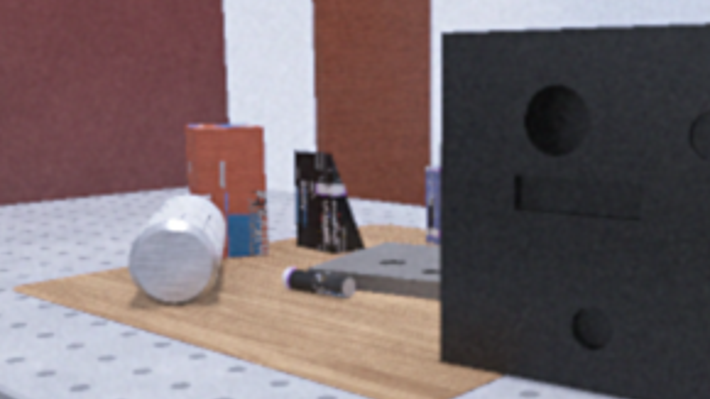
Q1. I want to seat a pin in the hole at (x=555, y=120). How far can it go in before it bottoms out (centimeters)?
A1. about 2.1 centimetres

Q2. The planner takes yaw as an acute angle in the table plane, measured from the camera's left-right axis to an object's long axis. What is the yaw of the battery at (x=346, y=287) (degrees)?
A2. about 37 deg

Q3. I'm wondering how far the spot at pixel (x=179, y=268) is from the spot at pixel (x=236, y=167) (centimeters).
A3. about 16.5 centimetres

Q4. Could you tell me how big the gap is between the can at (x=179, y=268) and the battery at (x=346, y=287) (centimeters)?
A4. about 4.1 centimetres

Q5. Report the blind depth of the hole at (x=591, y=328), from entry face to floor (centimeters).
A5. about 0.8 centimetres

